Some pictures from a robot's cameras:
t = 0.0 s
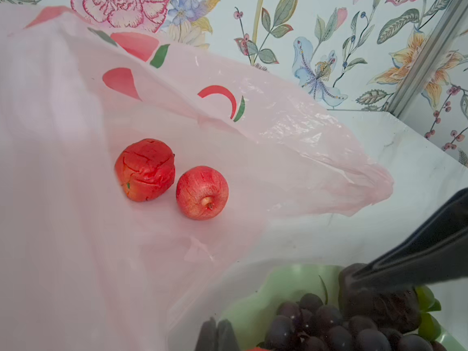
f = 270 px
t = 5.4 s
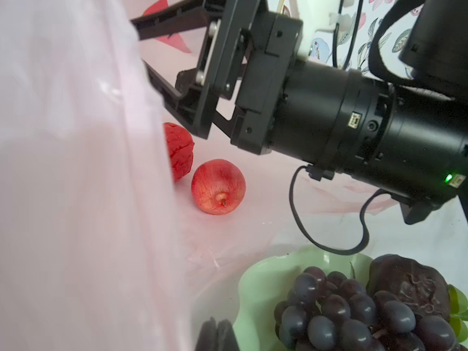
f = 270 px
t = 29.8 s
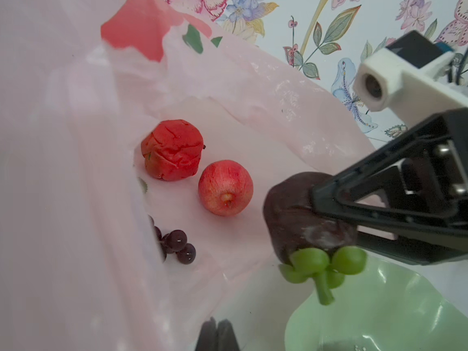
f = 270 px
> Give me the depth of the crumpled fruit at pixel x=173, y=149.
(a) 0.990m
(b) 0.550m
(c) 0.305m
c
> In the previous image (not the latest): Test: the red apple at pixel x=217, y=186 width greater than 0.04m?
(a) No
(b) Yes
b
